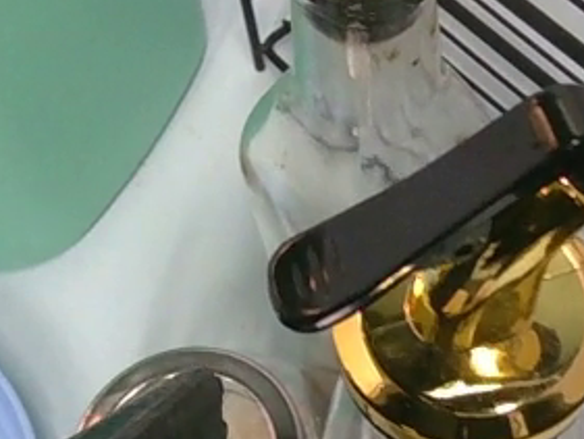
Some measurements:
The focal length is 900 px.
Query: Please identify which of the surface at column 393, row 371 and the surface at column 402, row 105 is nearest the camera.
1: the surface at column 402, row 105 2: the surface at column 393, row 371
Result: 2
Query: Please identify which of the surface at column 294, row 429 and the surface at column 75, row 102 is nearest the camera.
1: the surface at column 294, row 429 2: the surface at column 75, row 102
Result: 1
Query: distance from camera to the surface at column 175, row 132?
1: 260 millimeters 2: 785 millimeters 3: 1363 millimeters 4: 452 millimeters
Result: 4
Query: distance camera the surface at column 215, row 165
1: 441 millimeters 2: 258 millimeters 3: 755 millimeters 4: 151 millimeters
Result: 1
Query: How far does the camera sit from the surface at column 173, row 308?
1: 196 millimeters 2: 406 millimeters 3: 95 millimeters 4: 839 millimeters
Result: 2
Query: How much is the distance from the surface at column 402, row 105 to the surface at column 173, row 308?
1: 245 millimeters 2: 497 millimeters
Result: 1
